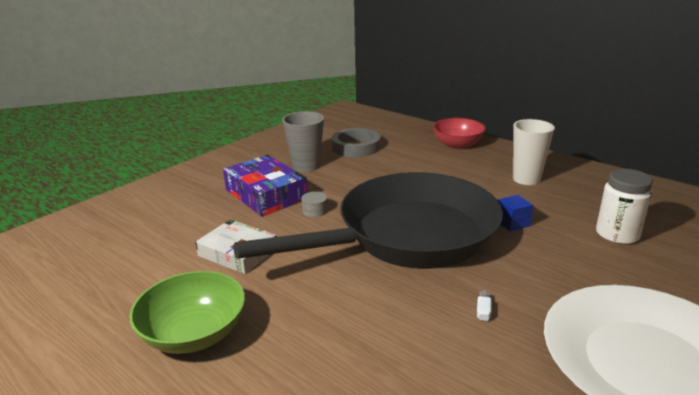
**Which object lies further away from the lens, the bowl near (x=187, y=311) or the pan near (x=403, y=222)?**
The pan.

**If I'm looking through this camera, how far away is the point at (x=272, y=187), in centimetres?**
Approximately 89.8 centimeters.

**quick q: the cylinder near (x=314, y=204) under 59 centimeters from the cam?**
Nope.

